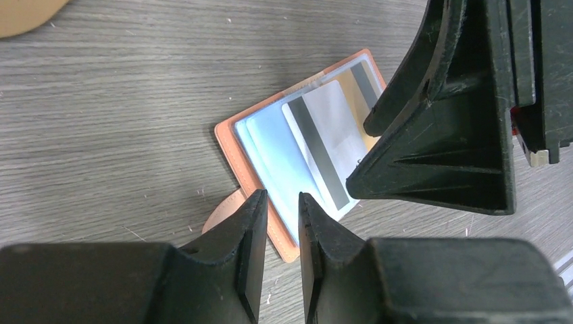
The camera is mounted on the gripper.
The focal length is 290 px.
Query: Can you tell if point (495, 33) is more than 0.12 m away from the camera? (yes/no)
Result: No.
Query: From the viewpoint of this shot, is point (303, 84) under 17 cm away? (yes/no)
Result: No.
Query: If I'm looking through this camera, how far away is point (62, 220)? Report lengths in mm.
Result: Approximately 143 mm.
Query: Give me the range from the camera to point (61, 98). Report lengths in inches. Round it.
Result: Looks like 6 in.
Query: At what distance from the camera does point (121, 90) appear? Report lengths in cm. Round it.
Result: That's 16 cm.
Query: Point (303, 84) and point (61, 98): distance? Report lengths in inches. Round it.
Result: Around 6 in.
